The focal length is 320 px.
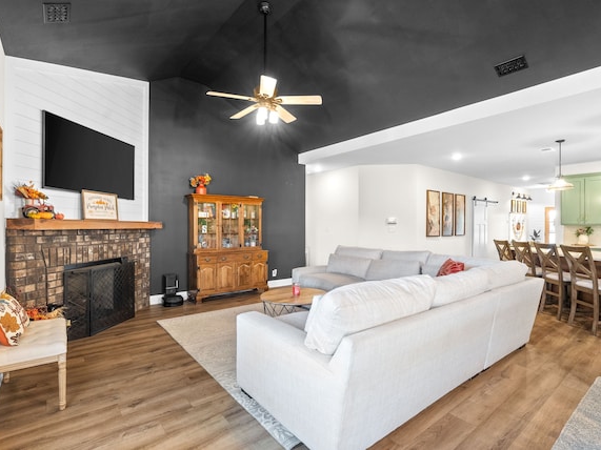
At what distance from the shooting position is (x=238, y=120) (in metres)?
6.05

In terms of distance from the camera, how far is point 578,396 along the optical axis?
7.57 ft

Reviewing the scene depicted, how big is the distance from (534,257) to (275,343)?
4826mm

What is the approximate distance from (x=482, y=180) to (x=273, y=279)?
653 centimetres

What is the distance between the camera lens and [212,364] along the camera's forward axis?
2.90 meters

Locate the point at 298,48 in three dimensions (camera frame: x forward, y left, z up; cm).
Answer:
(430, 2, 235)

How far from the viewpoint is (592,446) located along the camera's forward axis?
1798 millimetres

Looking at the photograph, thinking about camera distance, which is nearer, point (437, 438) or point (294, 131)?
point (437, 438)

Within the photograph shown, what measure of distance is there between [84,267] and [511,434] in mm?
4247

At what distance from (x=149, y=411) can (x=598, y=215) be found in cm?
802

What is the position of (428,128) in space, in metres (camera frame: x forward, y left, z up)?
(4.47, -1.80, 1.35)

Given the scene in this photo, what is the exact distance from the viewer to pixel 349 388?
151cm

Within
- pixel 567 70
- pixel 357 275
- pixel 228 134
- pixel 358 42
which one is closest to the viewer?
pixel 567 70

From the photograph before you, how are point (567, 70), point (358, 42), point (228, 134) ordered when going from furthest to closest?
point (228, 134) > point (358, 42) > point (567, 70)

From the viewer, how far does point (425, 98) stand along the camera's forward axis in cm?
417

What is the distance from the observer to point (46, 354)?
2.18 meters

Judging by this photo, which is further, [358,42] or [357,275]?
[357,275]

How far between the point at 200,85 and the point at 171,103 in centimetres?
66

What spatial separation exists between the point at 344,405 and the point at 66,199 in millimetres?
3961

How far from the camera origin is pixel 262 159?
251 inches

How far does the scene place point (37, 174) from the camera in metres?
3.58

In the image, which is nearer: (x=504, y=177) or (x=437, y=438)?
(x=437, y=438)

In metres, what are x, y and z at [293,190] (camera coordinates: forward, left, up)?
(6.80, 0.15, 0.72)
